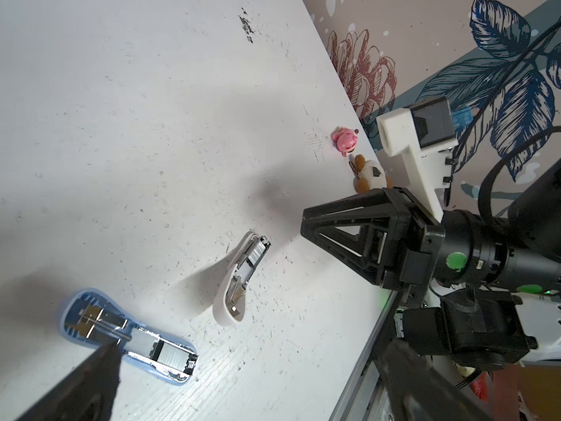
The camera sees the point at [346, 391] at a depth of 33.9 cm.
Comparing the point at [269, 185] and the point at [458, 31], the smaller distance from the camera belongs to the point at [269, 185].
The distance from the camera to the point at [292, 302] is 31.7 cm.
In this image, the depth of the point at [124, 228] is roughly 20.5 cm.
The vector from the point at [458, 31] to the point at [269, 185] has a length of 50.0 cm.
Between the point at [474, 111] and the point at [147, 347], the one that lies farther from the camera is the point at [474, 111].
The vector from the point at [474, 111] to the point at [292, 302] has a length of 53.2 cm.
